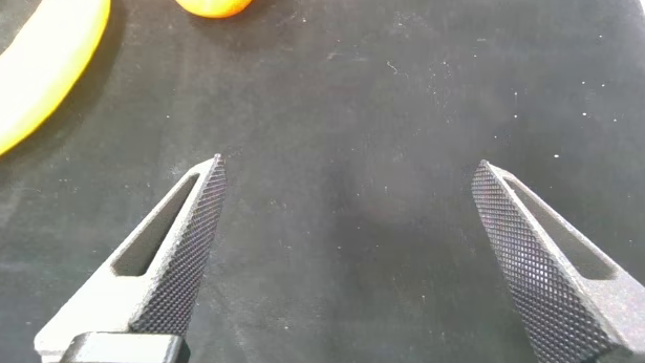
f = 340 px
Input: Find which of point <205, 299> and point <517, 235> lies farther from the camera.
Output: Point <205, 299>.
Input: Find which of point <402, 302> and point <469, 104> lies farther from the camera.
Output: Point <469, 104>.
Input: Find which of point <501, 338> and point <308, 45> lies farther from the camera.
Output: Point <308, 45>.
